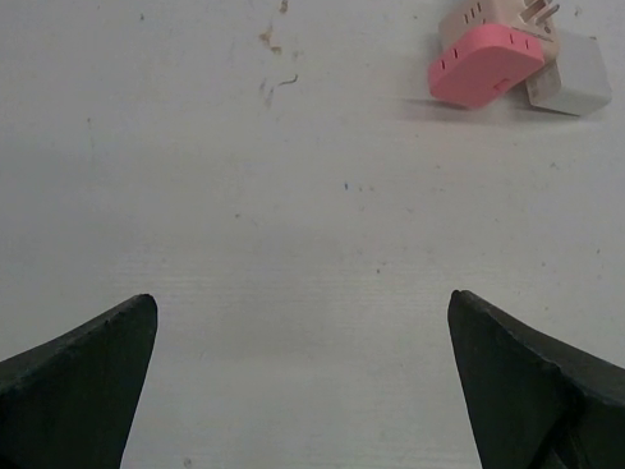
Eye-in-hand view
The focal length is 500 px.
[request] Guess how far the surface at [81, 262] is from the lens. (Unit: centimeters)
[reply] Depth: 32.2 cm.
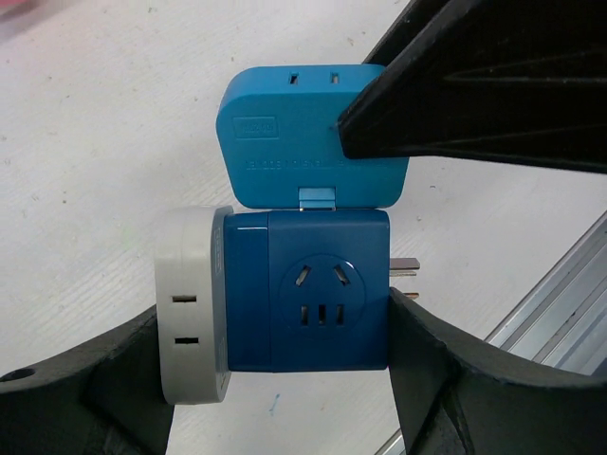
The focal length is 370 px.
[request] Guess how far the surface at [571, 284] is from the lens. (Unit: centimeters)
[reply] Depth: 33.0 cm.
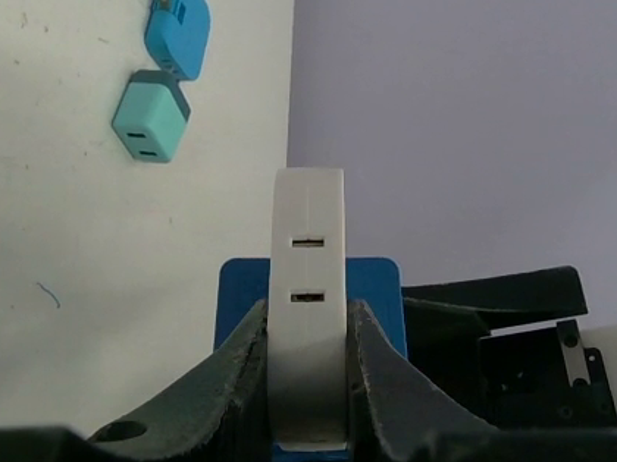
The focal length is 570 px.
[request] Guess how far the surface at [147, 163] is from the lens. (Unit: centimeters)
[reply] Depth: 39.0 cm.
